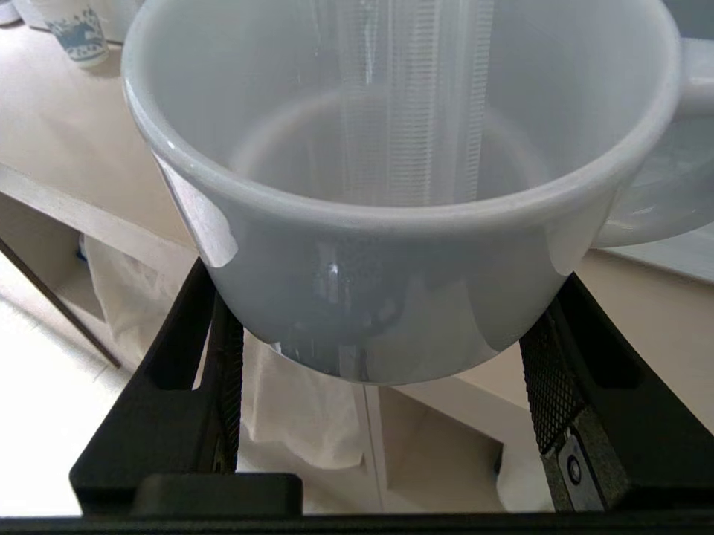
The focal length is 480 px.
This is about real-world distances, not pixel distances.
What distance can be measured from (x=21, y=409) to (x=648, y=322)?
156.7cm

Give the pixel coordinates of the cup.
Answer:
[395,194]

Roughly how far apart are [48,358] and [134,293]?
727 millimetres

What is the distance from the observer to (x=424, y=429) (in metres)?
0.79

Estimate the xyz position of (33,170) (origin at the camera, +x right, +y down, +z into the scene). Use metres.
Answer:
(-0.355, -0.106, 0.514)

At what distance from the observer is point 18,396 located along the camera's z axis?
135.6 centimetres

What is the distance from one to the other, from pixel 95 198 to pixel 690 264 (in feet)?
1.68

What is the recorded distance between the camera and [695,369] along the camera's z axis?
0.31 m

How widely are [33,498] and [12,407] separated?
0.30m

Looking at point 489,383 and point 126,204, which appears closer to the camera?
point 489,383

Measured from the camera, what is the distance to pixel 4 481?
1.20m

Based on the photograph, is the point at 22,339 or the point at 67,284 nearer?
the point at 67,284

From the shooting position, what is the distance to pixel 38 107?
596mm

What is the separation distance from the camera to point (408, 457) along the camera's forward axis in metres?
0.77

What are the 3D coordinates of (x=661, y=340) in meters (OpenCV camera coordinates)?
(0.201, 0.048, 0.327)

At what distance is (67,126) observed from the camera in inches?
22.08

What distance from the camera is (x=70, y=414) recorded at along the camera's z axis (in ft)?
4.28

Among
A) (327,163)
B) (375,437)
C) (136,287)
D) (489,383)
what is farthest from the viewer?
(136,287)
